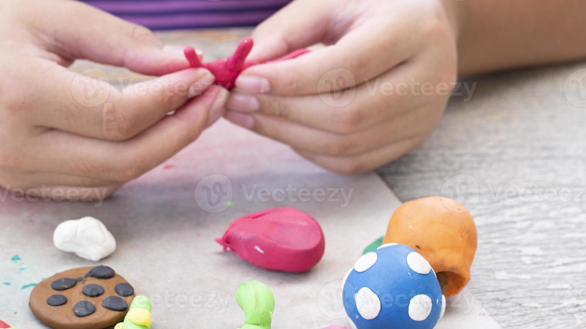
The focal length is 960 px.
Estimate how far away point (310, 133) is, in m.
0.379
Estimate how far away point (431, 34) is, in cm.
37.9
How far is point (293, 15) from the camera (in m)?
0.388
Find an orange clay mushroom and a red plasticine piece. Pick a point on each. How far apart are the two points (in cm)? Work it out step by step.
Orange clay mushroom: pixel (437, 237), depth: about 31.0 cm
Red plasticine piece: pixel (232, 62), depth: about 36.9 cm
Difference in the image plane: about 9.0 cm
Depth difference = 36.9 - 31.0 = 5.9 cm
Distance = sqrt(difference in the image plane^2 + depth difference^2) = sqrt(9.0^2 + 5.9^2) = 10.8 cm
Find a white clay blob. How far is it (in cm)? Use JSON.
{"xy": [85, 238], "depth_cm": 33.1}
